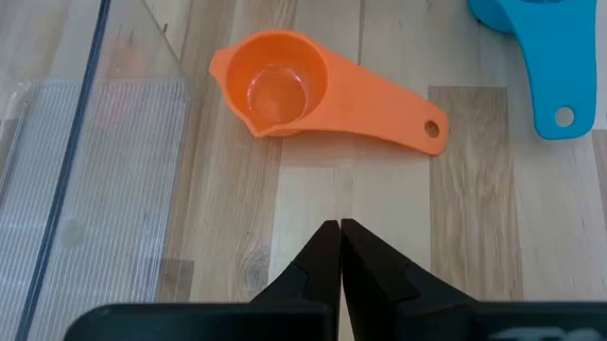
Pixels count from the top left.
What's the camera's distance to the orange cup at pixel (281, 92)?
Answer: 21.2 centimeters.
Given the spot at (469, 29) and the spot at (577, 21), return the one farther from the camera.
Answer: The spot at (469, 29).
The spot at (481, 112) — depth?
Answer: 19.9 centimeters.
